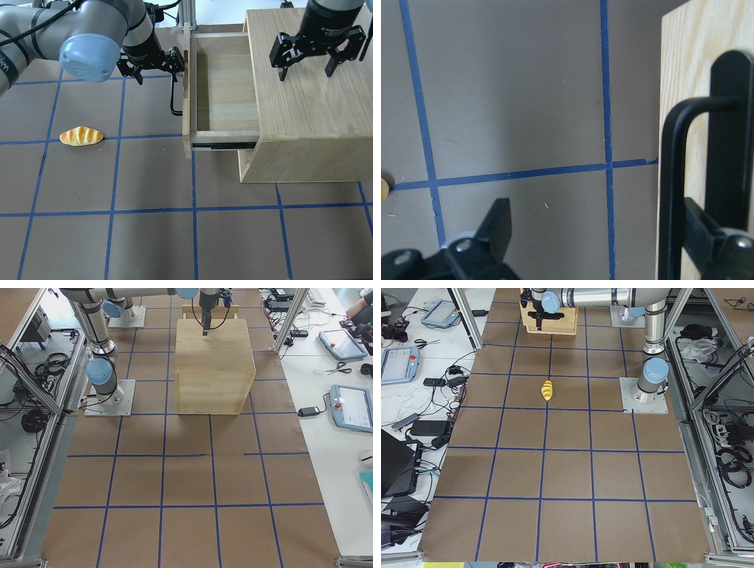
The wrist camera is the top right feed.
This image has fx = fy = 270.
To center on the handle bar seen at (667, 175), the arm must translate right.
